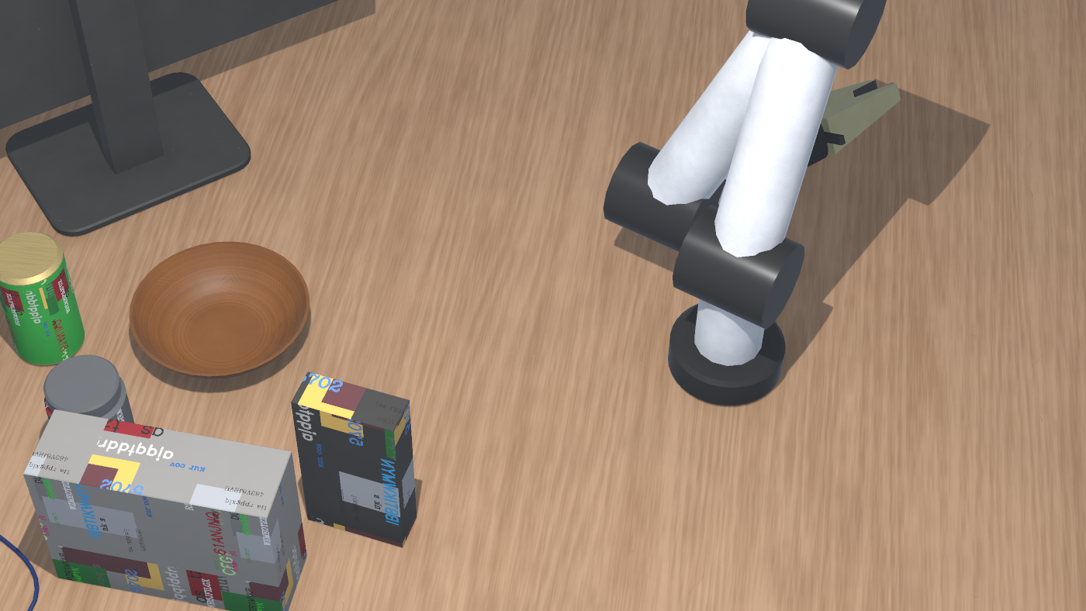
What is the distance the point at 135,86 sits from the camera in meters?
1.804

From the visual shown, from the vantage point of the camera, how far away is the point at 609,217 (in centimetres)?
173.6

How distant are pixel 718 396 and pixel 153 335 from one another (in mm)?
538

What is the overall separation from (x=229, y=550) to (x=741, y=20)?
3.048ft

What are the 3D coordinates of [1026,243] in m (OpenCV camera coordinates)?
(0.493, -0.064, 1.840)

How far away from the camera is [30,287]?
5.333ft

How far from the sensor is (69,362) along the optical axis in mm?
1565

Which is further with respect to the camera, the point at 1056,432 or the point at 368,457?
the point at 1056,432

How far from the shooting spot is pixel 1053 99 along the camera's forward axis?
198.3 centimetres

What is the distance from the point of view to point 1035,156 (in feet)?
6.311

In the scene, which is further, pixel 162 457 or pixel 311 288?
pixel 311 288

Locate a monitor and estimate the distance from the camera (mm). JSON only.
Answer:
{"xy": [127, 131], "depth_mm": 1838}

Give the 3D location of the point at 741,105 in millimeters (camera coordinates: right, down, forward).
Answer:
(172, -174, 1565)

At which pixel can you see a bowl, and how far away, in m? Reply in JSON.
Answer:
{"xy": [219, 309], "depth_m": 1.757}

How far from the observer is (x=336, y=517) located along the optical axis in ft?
5.193

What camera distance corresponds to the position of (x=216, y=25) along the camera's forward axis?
1.846 meters

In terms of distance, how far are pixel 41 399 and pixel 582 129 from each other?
63.3cm

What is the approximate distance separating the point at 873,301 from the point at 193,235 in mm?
685

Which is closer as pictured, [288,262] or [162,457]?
[162,457]
